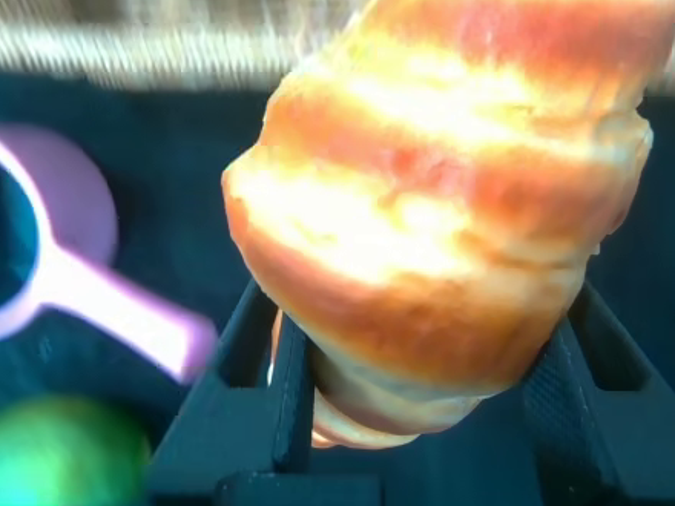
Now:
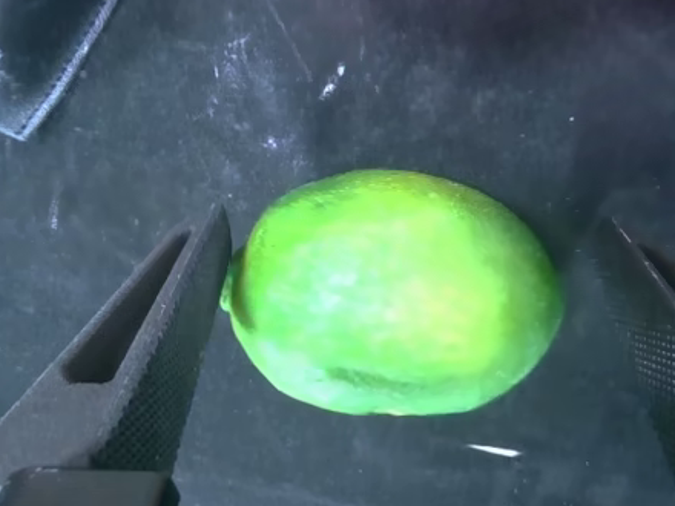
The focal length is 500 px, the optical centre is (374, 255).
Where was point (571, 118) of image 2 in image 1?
hidden
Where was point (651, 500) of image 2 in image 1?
out of view
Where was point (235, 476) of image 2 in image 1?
out of view
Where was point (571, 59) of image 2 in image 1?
hidden
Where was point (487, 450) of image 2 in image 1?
out of view
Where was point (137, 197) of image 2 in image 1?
out of view
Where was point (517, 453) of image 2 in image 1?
out of view
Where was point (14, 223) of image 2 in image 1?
out of view
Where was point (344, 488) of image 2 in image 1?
out of view
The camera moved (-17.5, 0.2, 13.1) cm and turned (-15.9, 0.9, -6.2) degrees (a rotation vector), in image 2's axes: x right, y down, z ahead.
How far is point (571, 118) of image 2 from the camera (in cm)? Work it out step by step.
Match in image 1: hidden, so can't triangulate
Depth ≈ 13.0 cm
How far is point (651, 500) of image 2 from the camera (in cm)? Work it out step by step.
Match in image 1: out of view, so can't triangulate
Depth ≈ 18.9 cm
